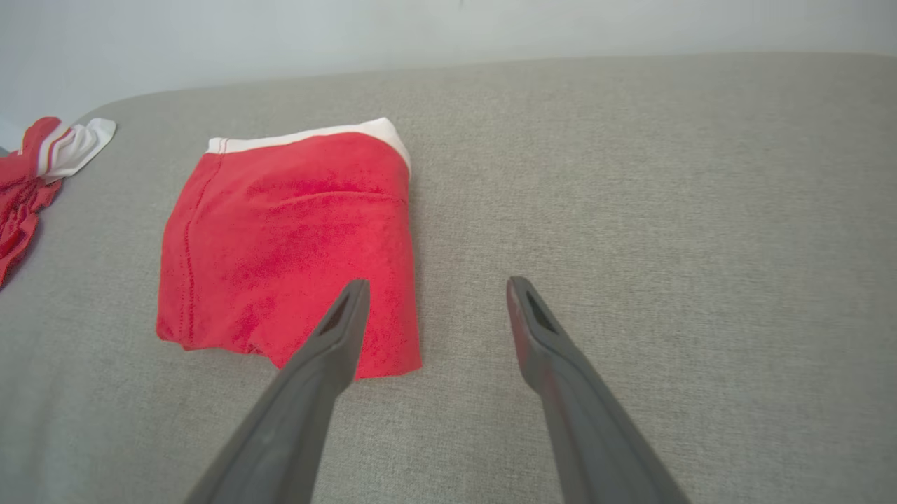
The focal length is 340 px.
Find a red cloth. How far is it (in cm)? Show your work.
Pixel: (288, 226)
Edges: (161, 265), (412, 252)
Apparent span = √((412 - 161)² + (265 - 252)²) = 251 px
Physical span ≈ 15.7 cm
Distance from the camera = focal length × physical span / apparent span = 340 × 15.7 / 251 = 21.3 cm
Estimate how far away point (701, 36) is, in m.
0.404
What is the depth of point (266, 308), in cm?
19.7
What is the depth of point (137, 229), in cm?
29.7
